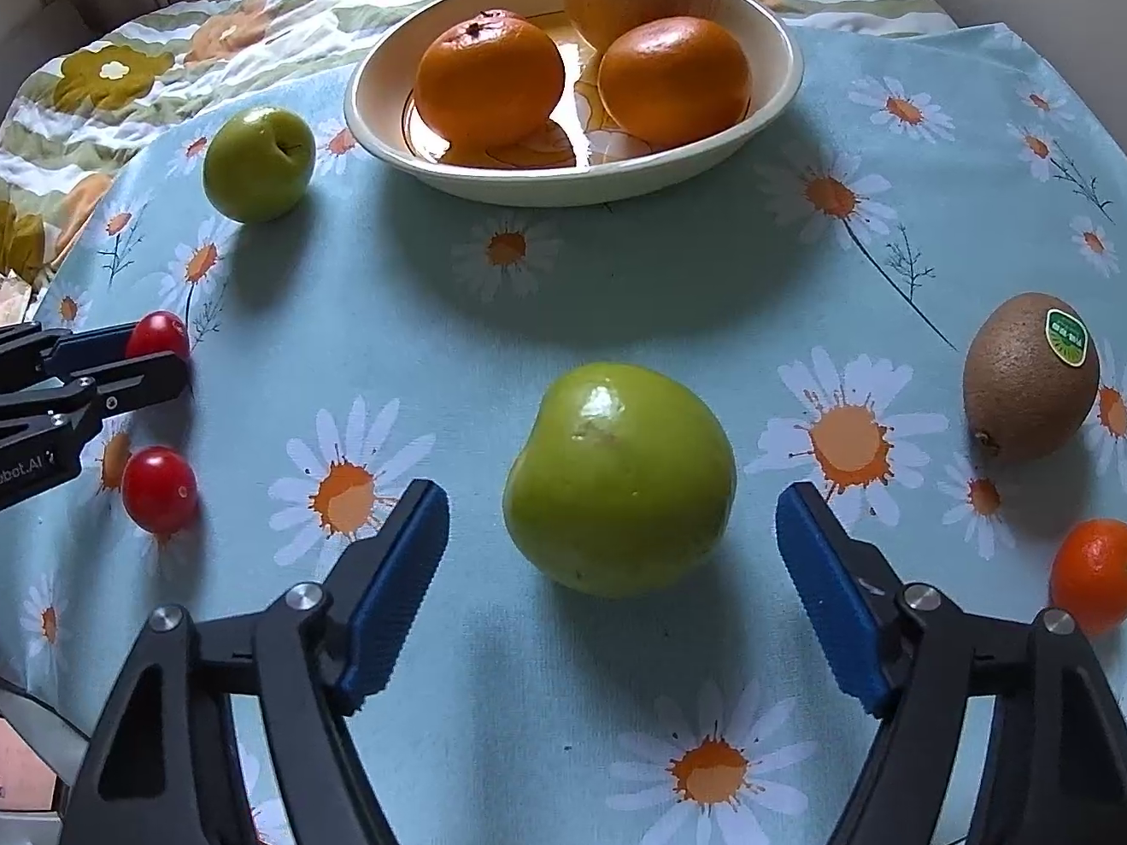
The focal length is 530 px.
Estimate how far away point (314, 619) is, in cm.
6.4
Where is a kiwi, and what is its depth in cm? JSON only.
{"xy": [1027, 385], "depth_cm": 11.7}
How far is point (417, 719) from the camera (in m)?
0.111
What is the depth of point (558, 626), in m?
0.125
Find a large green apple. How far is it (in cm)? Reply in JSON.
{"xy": [619, 489], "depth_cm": 9.5}
